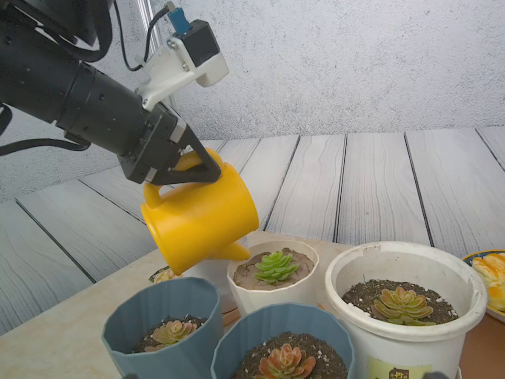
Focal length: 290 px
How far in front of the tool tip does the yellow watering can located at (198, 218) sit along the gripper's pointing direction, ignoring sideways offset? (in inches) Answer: 9.1 in.
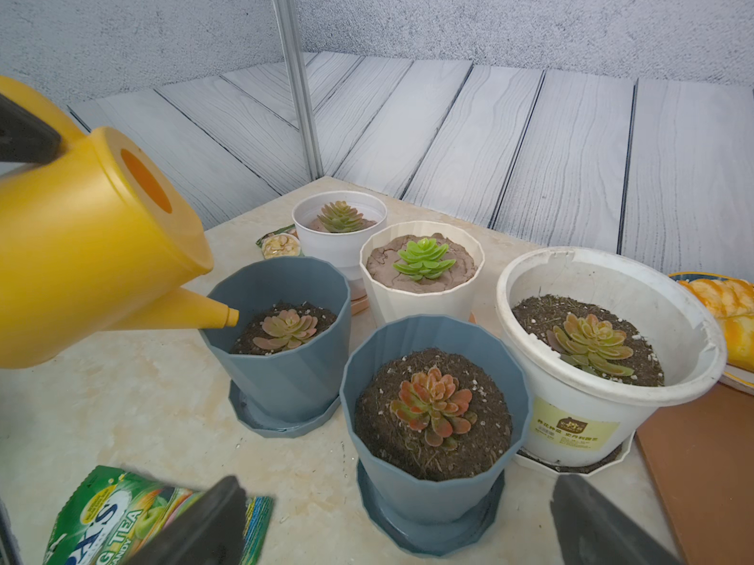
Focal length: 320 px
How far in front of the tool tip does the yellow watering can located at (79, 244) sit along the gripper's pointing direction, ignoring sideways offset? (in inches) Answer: 4.0 in.
